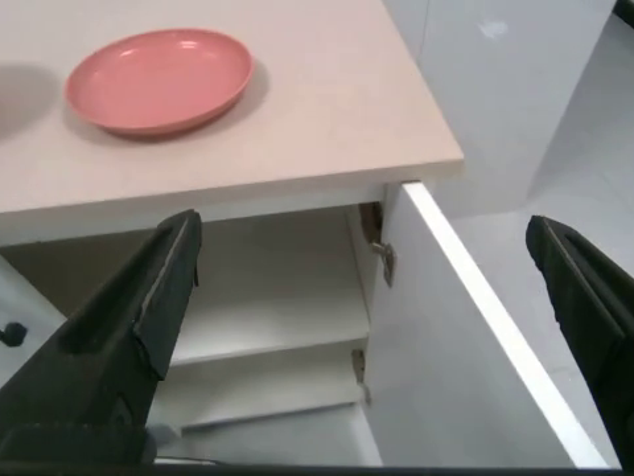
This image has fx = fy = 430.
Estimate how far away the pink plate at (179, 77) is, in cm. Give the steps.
True span ≈ 16.9 cm
Opposite edges: (70, 105), (252, 59)
Span in pixels = sqrt((252 - 70)^2 + (105 - 59)^2) = 188 px
Distance = focal length * true span / span in pixels = 430 * 16.9 / 188 = 38.7 cm
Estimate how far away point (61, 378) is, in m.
0.07
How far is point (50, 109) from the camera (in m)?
0.41
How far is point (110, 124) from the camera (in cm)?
36.9
